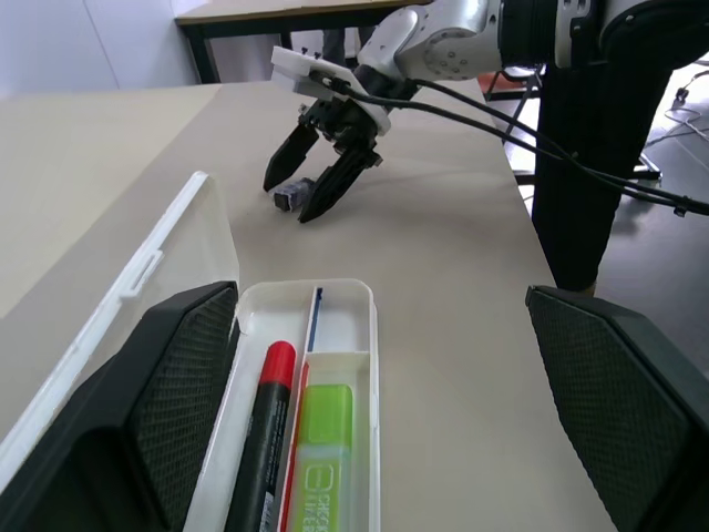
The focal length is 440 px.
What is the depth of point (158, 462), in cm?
6.2
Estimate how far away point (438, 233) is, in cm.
34.5
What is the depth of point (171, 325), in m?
0.071
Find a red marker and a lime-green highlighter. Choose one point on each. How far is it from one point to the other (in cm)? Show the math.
Red marker: at (255, 490), depth ~ 18.4 cm
Lime-green highlighter: at (324, 449), depth ~ 19.7 cm
Offset across the image ~ 3.1 cm
Depth offset = 19.7 - 18.4 = 1.3 cm
Total distance = sqrt(offset across the image**2 + depth offset**2) = sqrt(3.1**2 + 1.3**2) = 3.4 cm
